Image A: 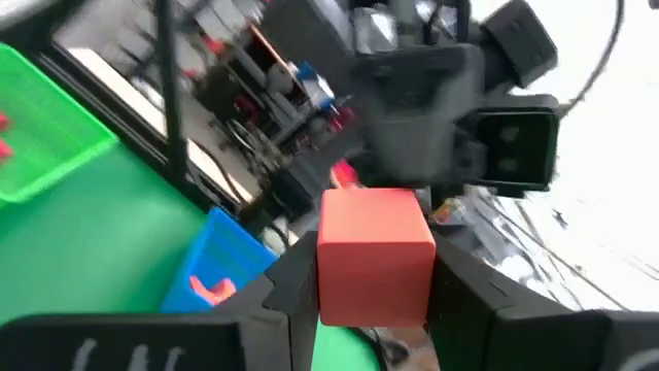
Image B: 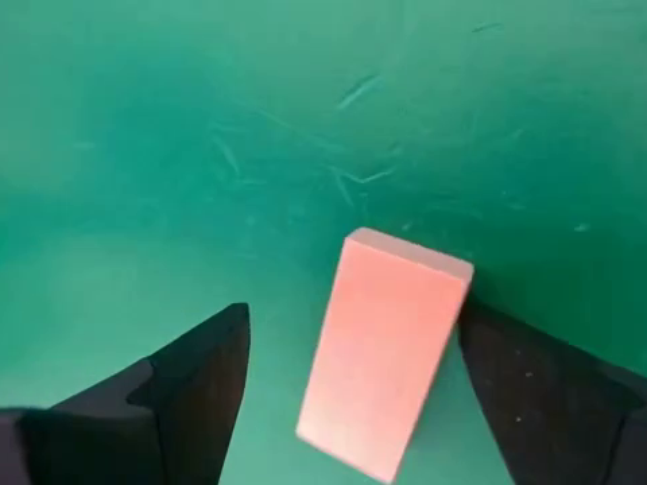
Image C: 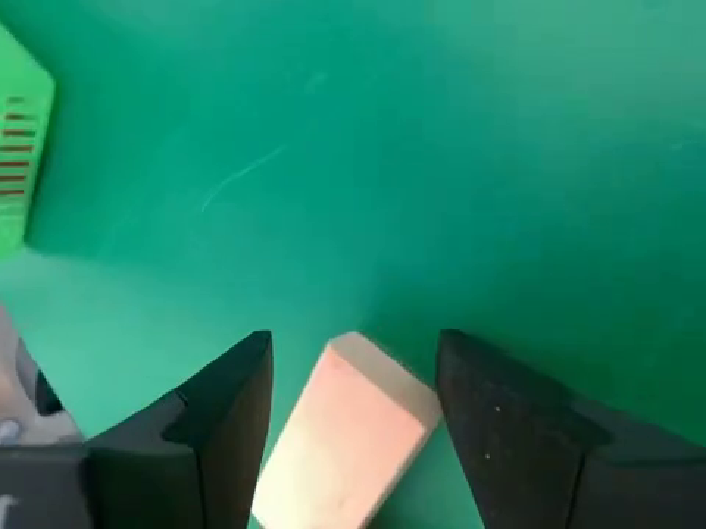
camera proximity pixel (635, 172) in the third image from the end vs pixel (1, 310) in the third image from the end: pixel (1, 310) in the third image from the end
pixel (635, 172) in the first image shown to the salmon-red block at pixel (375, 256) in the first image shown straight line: 387.0 cm
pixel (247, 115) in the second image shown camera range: 13.2 cm
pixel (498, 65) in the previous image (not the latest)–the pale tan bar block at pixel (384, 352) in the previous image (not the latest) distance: 7.4 cm
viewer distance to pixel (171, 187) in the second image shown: 15.2 cm
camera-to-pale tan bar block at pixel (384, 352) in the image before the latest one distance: 11.3 cm
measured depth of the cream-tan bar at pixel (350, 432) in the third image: 11.6 cm
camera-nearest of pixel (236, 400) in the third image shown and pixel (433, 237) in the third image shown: pixel (236, 400) in the third image shown
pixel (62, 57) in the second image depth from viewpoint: 15.7 cm
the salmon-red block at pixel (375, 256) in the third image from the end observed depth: 8.4 cm
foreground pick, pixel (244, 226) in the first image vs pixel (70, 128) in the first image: pixel (70, 128) in the first image
